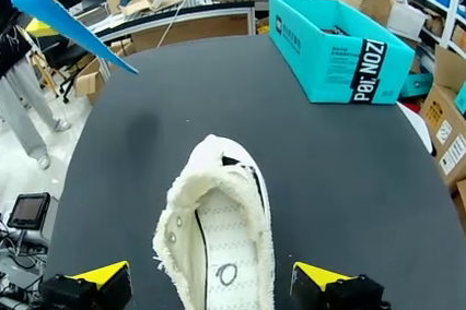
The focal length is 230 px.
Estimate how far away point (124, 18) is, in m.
1.066
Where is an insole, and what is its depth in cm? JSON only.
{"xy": [232, 305], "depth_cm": 21.3}
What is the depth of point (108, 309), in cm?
7.4
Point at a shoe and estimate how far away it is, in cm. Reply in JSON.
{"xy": [212, 239], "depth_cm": 25.9}
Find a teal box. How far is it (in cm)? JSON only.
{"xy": [361, 67], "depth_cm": 30.3}
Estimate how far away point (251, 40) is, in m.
0.570
